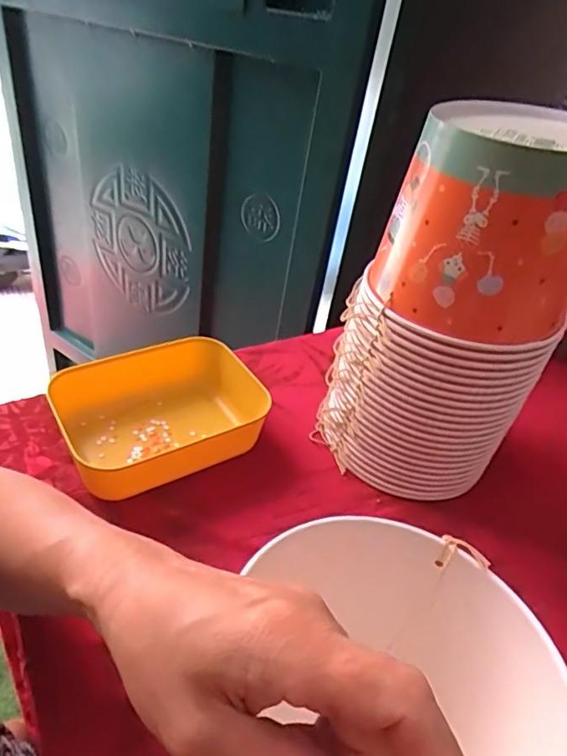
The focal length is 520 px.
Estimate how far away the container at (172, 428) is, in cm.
50.1
